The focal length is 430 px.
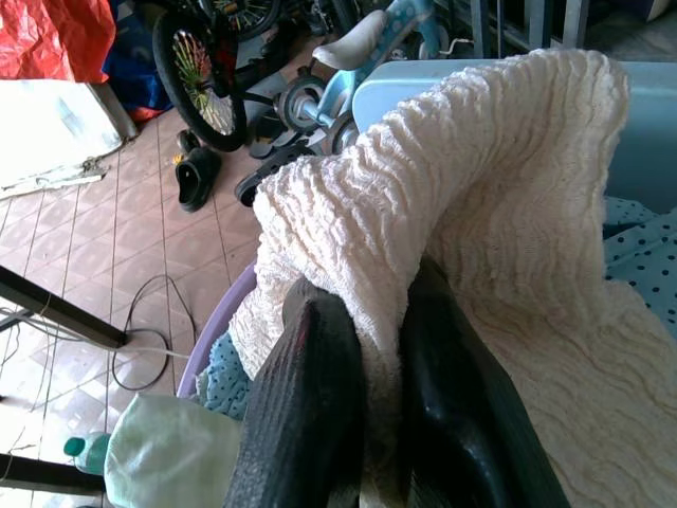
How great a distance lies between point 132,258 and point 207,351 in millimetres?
1164

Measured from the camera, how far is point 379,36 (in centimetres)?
108.0

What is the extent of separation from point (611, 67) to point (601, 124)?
0.041 ft

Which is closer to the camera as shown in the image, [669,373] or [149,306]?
[669,373]

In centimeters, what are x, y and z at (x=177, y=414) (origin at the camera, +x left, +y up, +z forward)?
(8.9, -9.1, 23.8)

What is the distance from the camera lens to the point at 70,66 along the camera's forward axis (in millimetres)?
1517

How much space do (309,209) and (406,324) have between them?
0.092ft

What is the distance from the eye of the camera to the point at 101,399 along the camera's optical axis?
1059 mm

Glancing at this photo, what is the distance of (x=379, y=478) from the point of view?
0.067 m

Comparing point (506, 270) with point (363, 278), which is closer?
point (363, 278)

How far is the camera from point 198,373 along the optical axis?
0.274m

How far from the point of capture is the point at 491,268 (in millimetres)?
99

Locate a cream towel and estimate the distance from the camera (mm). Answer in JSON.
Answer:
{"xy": [465, 213], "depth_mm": 94}

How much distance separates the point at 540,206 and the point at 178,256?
125.0 cm

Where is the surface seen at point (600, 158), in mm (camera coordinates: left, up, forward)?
(-54, 19, 88)

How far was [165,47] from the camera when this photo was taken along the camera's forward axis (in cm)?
113.3

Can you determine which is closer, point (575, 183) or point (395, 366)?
point (395, 366)

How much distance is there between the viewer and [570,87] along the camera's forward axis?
0.087 m
